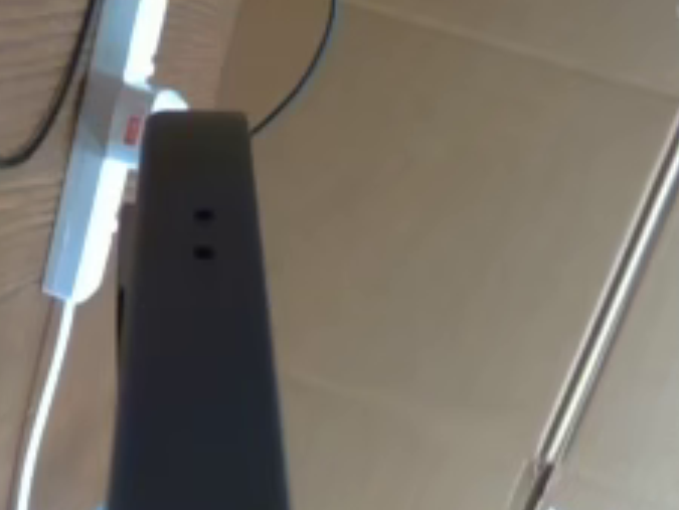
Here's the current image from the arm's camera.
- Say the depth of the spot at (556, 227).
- About 99.4cm.
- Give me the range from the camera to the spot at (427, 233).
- About 100.5cm.
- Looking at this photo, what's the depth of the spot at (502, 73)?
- About 97.7cm.
